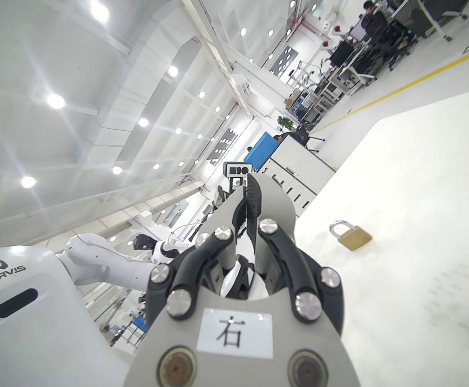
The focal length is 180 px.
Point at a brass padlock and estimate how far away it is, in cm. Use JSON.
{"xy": [354, 238], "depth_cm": 29.3}
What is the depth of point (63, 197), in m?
3.20
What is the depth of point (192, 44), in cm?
362.0
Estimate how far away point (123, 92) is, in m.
2.92
